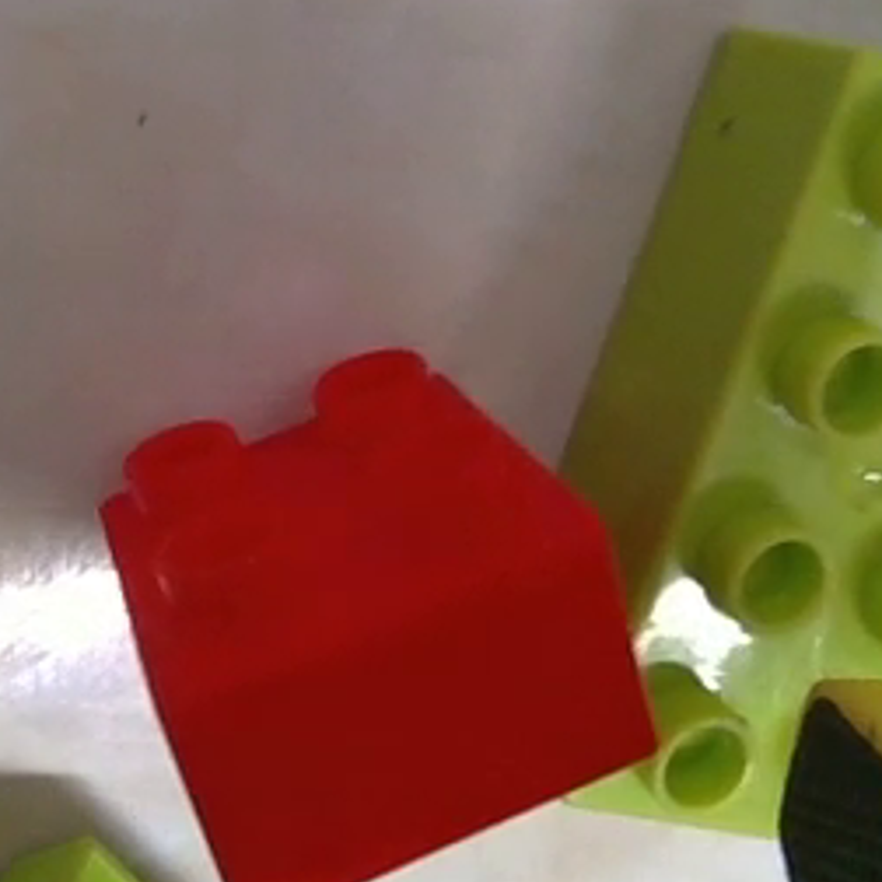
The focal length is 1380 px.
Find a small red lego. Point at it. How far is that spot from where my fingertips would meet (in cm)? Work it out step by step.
Where the fingertips would meet: at (279, 741), depth ≈ 9.4 cm
Small red lego: at (372, 596), depth ≈ 9.1 cm
Forward = object depth − fingertip depth = 9.1 − 9.4 = -0.3 cm
Right of the fingertips ≈ 0.6 cm
Down from the fingertips ≈ -1.1 cm
Straight-line distance = √(forward² + right² + down²) = √((-0.3)² + 0.6² + (-1.1)²) = 1.3 cm
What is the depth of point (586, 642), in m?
0.092
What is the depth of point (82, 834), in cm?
12.2
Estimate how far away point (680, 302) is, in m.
0.113
